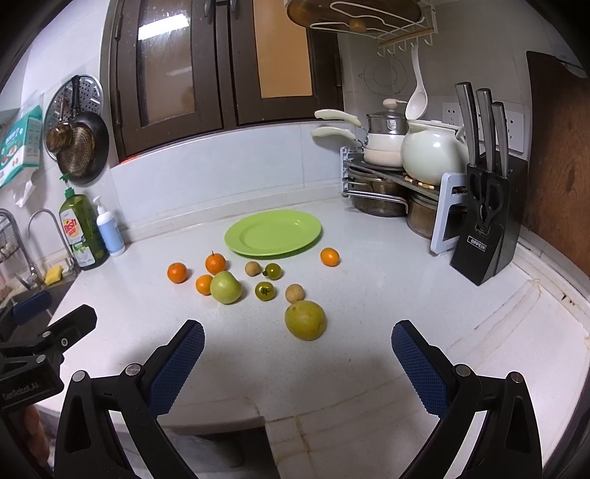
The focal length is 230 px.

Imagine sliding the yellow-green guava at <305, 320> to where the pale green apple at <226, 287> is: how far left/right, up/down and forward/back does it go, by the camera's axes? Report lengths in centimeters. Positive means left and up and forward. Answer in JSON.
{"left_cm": 11, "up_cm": 3, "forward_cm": 7}
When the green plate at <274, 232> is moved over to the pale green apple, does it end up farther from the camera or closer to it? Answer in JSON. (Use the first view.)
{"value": "closer"}
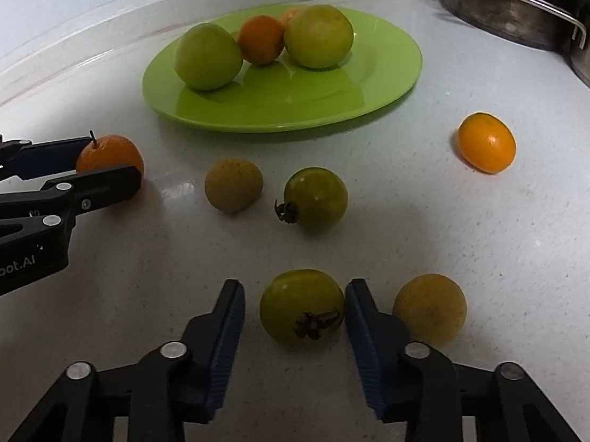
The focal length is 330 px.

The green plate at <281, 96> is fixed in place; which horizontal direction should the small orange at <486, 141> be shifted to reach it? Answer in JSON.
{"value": "left"}
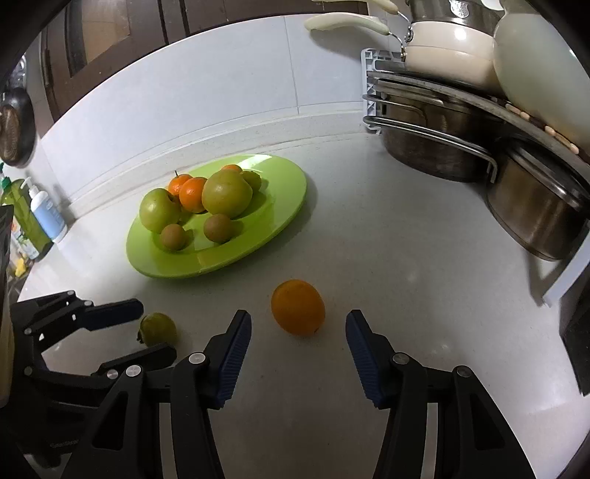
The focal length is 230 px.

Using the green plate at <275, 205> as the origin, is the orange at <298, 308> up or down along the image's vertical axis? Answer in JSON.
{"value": "down"}
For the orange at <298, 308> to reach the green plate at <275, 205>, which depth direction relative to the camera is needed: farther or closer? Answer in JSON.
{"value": "farther"}
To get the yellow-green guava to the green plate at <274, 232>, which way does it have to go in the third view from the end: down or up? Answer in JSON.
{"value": "up"}
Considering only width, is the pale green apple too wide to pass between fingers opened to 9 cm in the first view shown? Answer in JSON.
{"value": false}
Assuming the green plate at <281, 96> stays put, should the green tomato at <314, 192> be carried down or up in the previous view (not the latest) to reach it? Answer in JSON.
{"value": "up"}
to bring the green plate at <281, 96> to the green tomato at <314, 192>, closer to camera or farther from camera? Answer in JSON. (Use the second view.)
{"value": "closer"}
